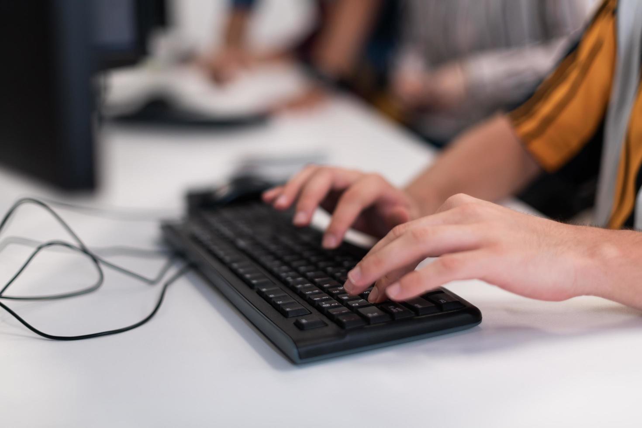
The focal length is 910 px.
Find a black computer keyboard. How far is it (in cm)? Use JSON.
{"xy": [304, 284], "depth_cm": 81.2}
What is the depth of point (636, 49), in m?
1.006
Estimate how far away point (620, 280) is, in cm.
78.3
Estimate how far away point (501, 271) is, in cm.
75.5
